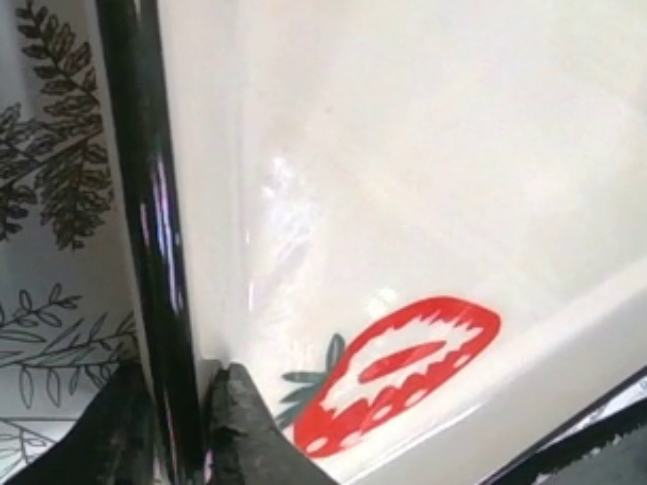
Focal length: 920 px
Find the depth of the surface at (499, 184).
A. 4.7 inches B. 7.0 inches C. 3.2 inches D. 10.3 inches

B

What's the z-distance of the surface at (494, 245) from the camera?
A. 1.3 inches B. 4.2 inches C. 2.3 inches D. 7.6 inches

D

please estimate depth for the surface at (552, 345)
A. 10.0 inches B. 5.3 inches C. 1.5 inches D. 2.8 inches

A

camera to the surface at (573, 394) distance pls
A. 11.8 inches B. 22.5 inches

A

